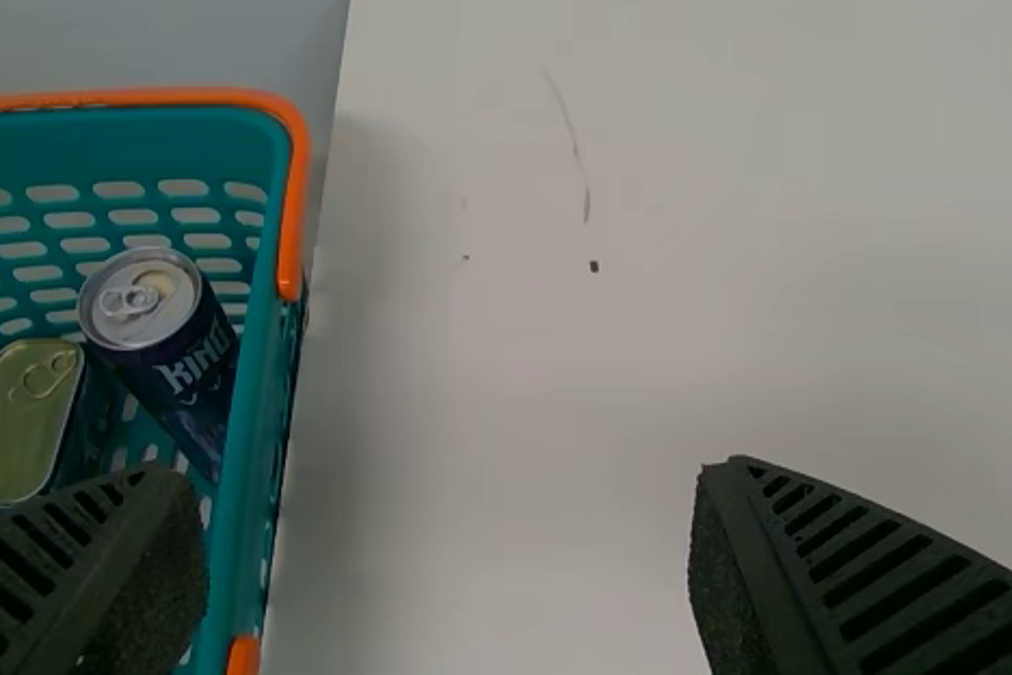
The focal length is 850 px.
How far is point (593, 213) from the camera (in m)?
0.397
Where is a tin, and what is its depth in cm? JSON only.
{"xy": [40, 418], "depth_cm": 46.3}
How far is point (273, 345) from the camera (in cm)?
30.1
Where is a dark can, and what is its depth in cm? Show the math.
Pixel: (150, 312)
Opposite edges: (134, 392), (226, 317)
Apparent size = √((226 - 134)² + (392 - 317)²) = 119 px
True size ≈ 5.3 cm
Distance from the camera = focal length · true size / apparent size = 850 · 5.3 / 119 = 37.9 cm
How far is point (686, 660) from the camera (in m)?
0.303
